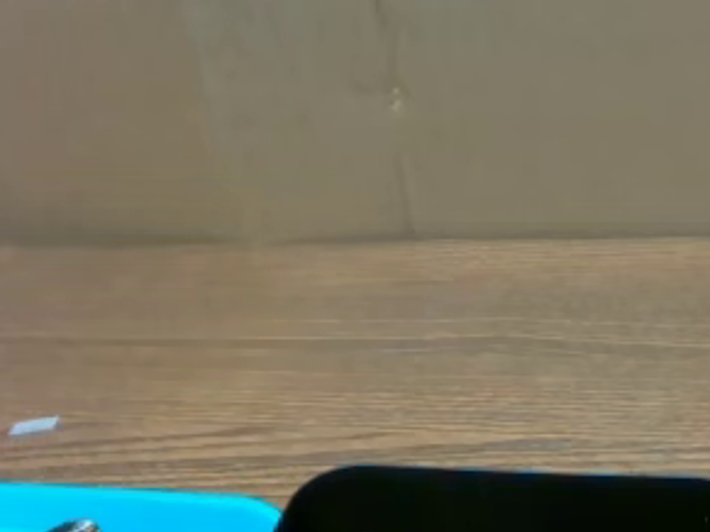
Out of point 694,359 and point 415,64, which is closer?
point 694,359

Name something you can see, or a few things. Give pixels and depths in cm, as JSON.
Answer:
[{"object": "cardboard wall", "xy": [494, 35], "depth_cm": 56.8}]

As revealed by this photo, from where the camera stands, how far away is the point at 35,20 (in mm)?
675

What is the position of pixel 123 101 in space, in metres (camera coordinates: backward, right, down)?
(-0.686, -0.185, -0.134)

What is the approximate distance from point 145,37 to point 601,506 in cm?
51.0

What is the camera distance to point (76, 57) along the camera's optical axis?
0.679 meters

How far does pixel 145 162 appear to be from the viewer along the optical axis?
71.0cm

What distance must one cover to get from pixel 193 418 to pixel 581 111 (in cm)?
34.5

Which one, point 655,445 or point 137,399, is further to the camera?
point 137,399

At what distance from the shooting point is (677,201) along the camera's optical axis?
585mm

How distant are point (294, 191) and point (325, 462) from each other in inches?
12.24

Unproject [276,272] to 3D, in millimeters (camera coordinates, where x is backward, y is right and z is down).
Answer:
(-650, -59, 5)

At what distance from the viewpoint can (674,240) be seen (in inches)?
23.34

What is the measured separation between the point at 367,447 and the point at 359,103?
0.299 meters

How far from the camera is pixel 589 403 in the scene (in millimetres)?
422

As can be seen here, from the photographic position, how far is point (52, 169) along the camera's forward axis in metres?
0.743

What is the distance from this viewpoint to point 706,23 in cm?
51.8

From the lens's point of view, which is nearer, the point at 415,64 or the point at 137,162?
the point at 415,64
